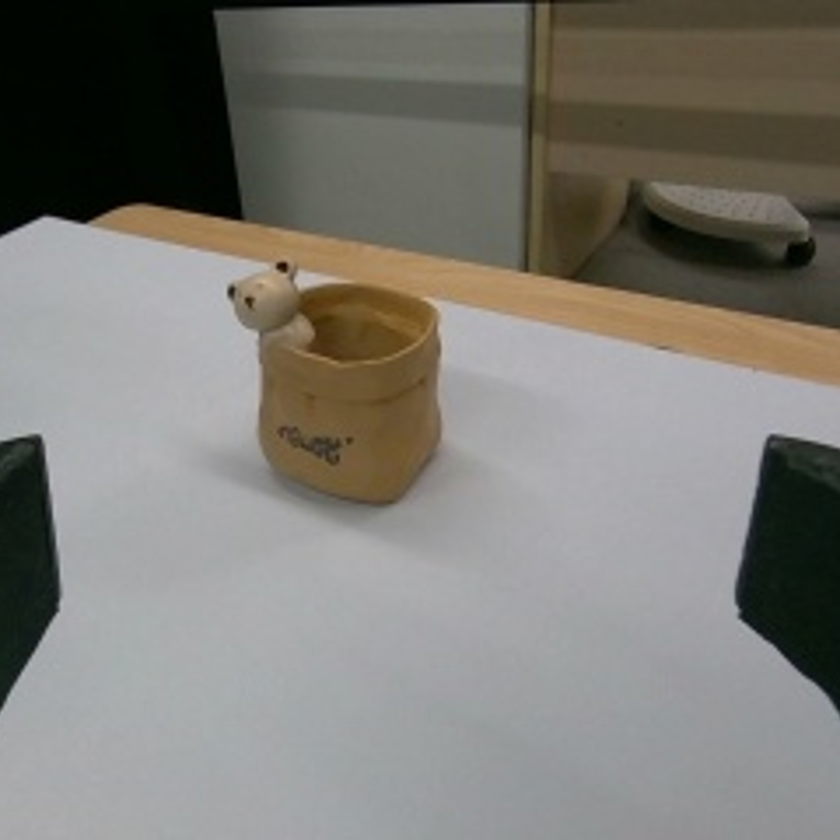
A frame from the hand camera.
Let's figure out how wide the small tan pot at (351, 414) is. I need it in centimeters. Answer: 7.4 centimeters.
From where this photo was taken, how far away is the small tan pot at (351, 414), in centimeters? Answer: 31.1 centimeters.
